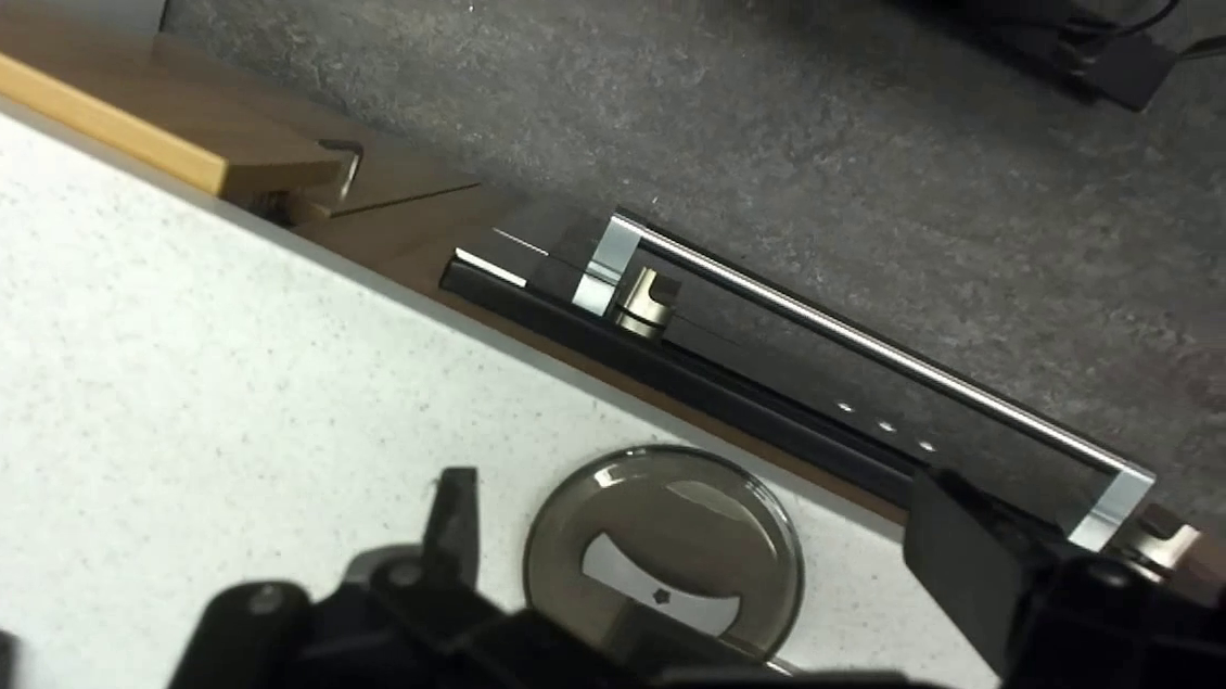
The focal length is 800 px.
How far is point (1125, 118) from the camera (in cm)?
100.1
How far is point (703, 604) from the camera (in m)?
0.311
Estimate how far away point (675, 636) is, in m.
0.330
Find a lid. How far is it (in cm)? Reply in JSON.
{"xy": [660, 535], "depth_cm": 31.4}
